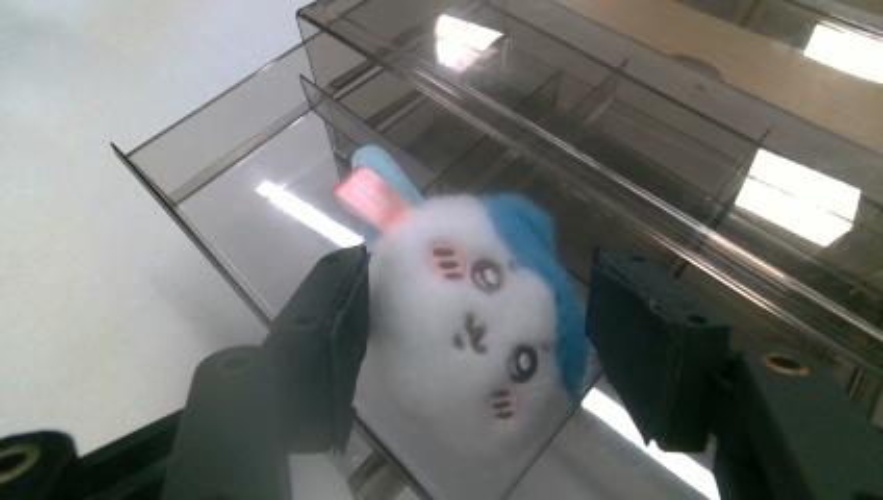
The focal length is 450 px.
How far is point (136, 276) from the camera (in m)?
0.224
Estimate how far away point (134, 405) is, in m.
0.191
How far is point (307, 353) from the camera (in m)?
0.070
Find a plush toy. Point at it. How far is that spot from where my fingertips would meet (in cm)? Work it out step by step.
Where the fingertips would meet: pixel (476, 276), depth ≈ 11.2 cm
Plush toy: pixel (480, 344), depth ≈ 9.3 cm
Forward = object depth - fingertip depth = 9.3 - 11.2 = -1.9 cm
Right of the fingertips ≈ -0.1 cm
Down from the fingertips ≈ 1.3 cm
Distance = sqrt(forward^2 + right^2 + down^2) = sqrt((-1.9)^2 + (-0.1)^2 + 1.3^2) = 2.3 cm
